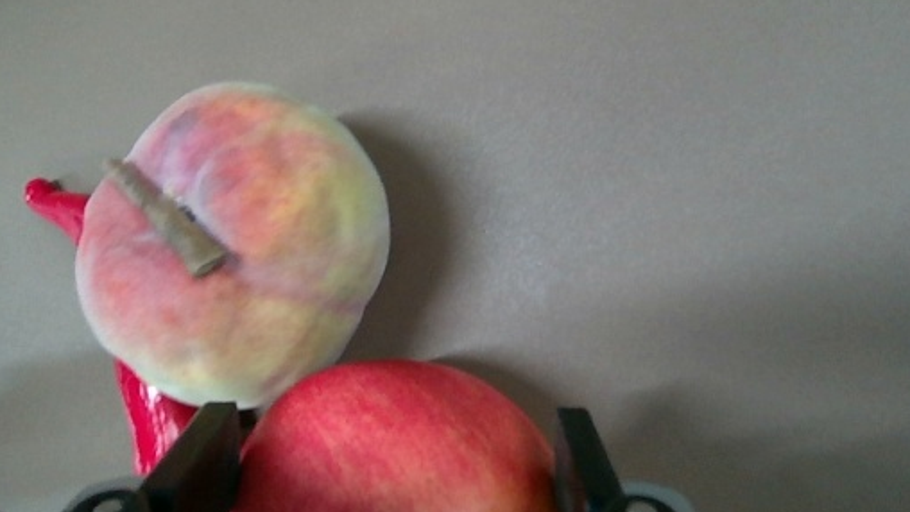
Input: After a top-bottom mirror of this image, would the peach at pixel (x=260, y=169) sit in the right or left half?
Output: left
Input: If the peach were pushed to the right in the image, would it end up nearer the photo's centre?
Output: yes
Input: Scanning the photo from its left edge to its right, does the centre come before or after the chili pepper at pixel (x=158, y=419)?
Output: after
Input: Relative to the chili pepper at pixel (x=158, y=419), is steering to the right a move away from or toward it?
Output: away from
